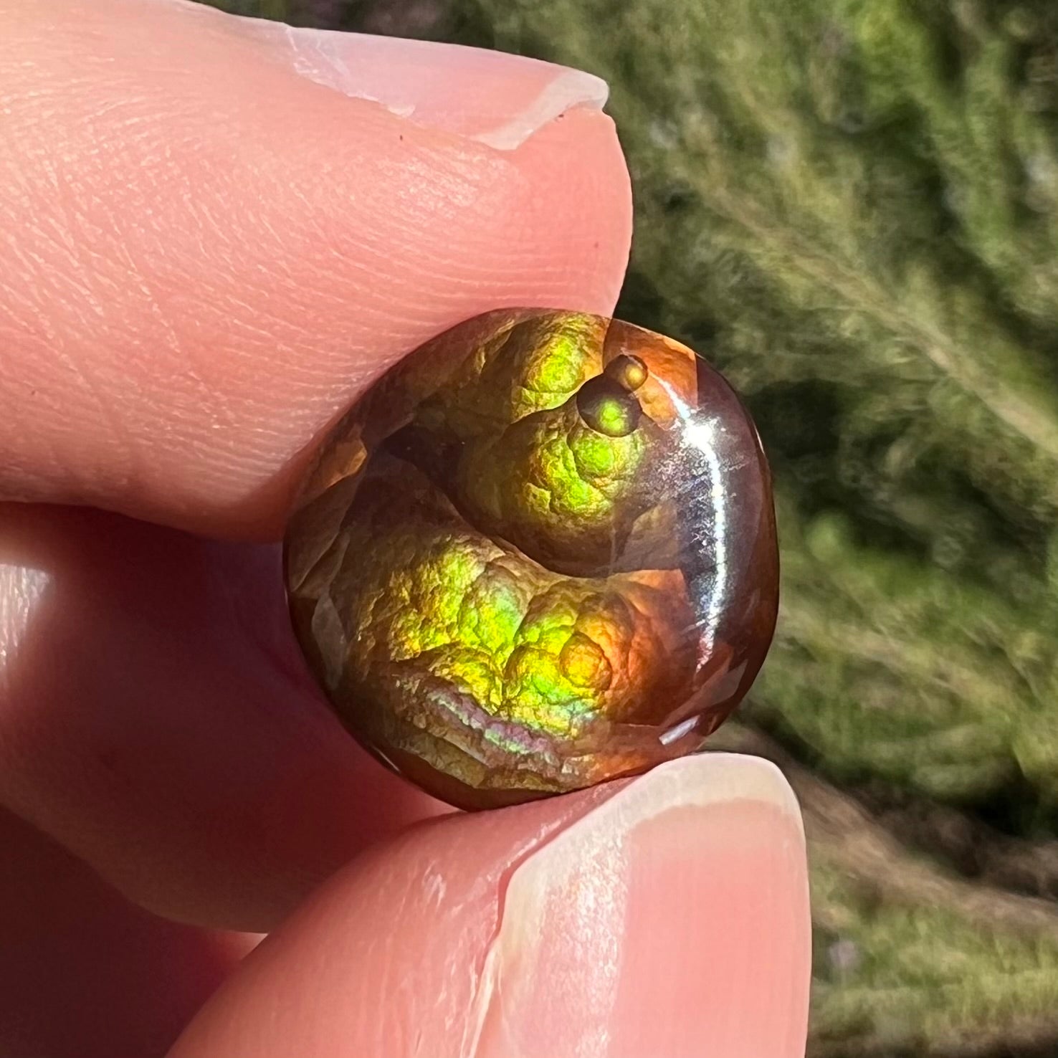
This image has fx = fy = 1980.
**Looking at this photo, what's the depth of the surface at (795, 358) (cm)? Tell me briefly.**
The surface at (795, 358) sits about 8.5 centimetres away.

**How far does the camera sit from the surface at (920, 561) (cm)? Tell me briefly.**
Depth: 8.4 centimetres.

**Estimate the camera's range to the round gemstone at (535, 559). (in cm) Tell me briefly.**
Roughly 6.0 centimetres.

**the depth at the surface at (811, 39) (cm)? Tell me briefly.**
About 8.3 centimetres from the camera.

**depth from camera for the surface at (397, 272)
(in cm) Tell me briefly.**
Its depth is about 6.8 centimetres.

